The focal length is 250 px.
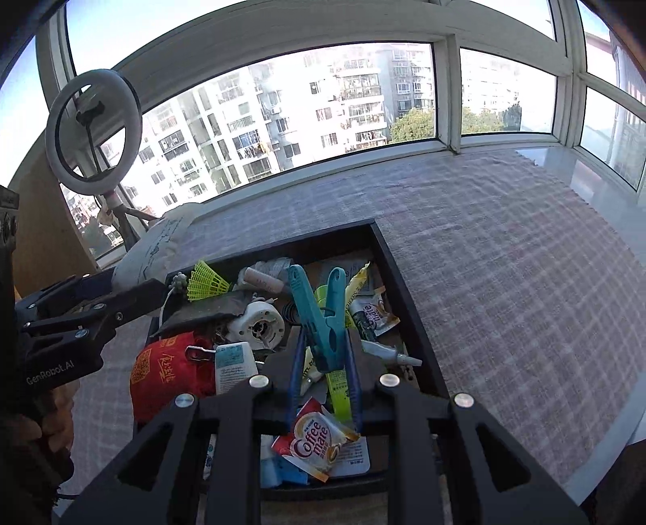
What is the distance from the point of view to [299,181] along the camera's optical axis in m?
0.545

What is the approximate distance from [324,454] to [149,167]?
63.0 cm

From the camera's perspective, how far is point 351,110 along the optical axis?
0.486m

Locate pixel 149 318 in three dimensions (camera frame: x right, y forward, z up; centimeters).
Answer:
(-30.8, 35.7, -8.7)

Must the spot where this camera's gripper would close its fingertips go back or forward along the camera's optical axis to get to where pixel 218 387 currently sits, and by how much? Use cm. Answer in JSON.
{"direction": "forward", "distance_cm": 6.1}

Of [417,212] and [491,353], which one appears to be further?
[417,212]

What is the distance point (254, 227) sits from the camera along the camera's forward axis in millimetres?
467

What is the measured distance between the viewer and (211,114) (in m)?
0.414

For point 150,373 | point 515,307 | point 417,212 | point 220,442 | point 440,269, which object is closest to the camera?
point 220,442

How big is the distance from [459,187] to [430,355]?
38.8 centimetres

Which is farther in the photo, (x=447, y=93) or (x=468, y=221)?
(x=447, y=93)

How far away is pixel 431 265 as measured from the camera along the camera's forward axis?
12.68 inches

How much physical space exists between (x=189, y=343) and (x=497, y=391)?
1.098 ft

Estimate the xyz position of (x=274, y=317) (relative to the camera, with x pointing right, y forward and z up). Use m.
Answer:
(-0.053, 0.265, -0.052)

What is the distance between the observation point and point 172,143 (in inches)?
16.85

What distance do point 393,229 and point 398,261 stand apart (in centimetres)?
7.0

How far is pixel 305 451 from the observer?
0.170 m

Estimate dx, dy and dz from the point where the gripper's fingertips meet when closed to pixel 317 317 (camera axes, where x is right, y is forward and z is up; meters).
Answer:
(-0.004, -0.012, 0.014)

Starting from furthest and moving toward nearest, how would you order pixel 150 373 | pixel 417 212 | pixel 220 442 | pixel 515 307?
1. pixel 417 212
2. pixel 515 307
3. pixel 150 373
4. pixel 220 442

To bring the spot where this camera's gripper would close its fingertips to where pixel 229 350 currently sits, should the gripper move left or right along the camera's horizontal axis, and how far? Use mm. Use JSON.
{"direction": "left", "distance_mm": 88}

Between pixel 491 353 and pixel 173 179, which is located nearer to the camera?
pixel 491 353

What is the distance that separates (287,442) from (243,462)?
16.1cm

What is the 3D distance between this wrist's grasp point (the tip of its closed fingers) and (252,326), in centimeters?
14.9

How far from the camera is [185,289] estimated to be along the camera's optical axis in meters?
0.341

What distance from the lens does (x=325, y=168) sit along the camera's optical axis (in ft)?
1.807

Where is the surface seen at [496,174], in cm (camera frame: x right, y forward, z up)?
(41.0, 45.3, 22.5)

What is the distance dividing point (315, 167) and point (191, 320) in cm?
44.5
